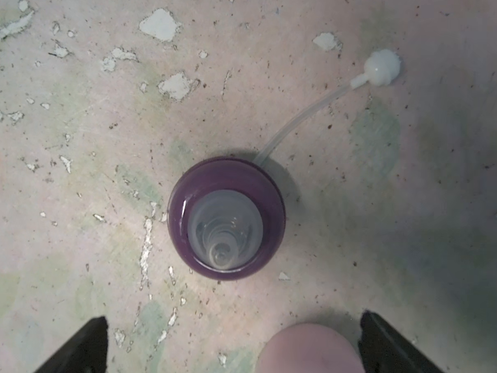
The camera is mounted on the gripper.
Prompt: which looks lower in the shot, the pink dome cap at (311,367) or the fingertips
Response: the pink dome cap at (311,367)

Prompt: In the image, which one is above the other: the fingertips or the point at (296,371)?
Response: the fingertips

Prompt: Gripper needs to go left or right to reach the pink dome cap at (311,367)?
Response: right

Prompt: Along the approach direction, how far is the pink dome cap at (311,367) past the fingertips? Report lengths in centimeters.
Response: 2

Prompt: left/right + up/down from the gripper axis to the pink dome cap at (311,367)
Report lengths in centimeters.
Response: 4 to the right, then 6 down

